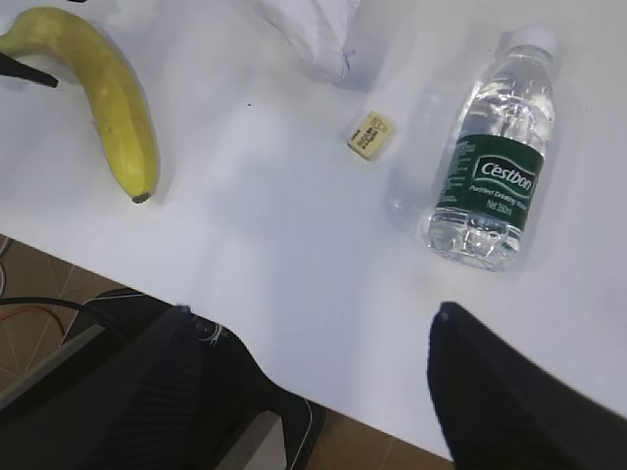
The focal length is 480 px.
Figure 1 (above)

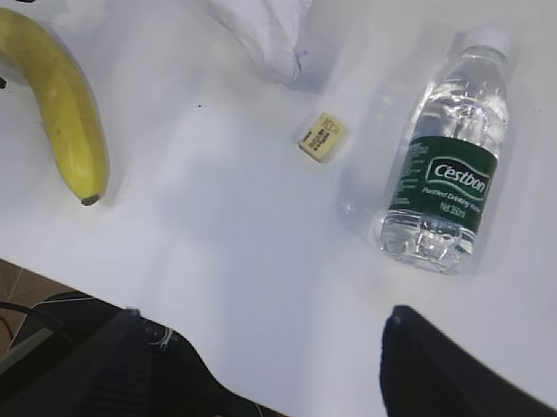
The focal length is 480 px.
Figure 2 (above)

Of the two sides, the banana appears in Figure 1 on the left.
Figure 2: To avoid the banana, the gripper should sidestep right.
